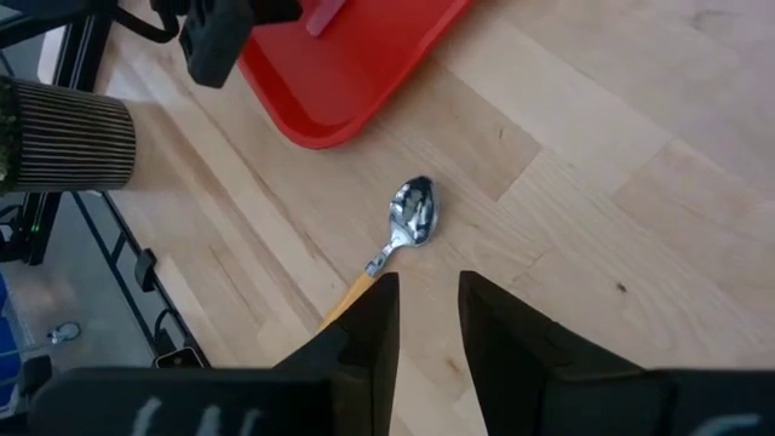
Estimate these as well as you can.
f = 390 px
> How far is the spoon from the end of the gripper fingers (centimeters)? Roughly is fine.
19 cm
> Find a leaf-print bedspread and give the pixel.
not in frame
